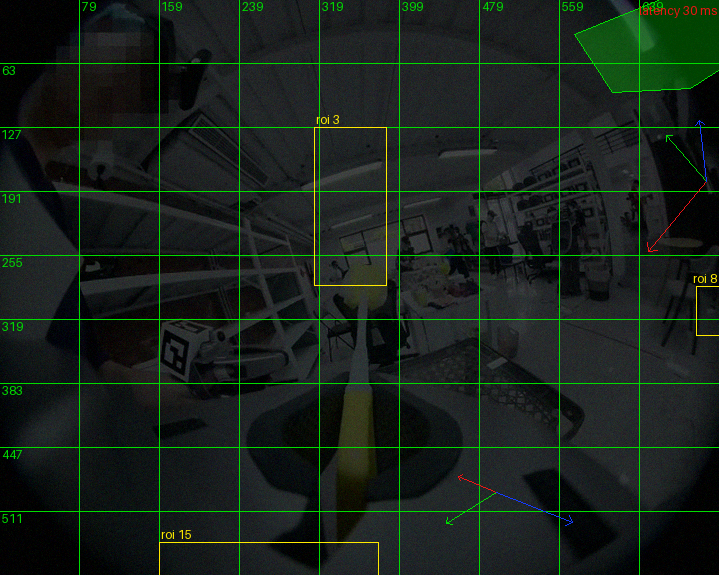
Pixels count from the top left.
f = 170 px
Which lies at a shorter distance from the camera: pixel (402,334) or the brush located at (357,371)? The brush located at (357,371)
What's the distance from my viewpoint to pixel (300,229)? About 13.8 ft
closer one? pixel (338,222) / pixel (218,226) Pixel (218,226)
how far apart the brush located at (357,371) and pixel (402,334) About 4.7 ft
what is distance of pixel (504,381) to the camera About 1.4 ft
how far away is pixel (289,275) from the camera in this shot About 8.3 ft
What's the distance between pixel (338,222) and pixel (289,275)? About 8.4 ft
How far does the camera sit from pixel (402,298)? About 5.0 ft
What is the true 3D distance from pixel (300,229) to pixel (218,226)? About 11.0 ft
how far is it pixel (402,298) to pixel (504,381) About 3.7 ft
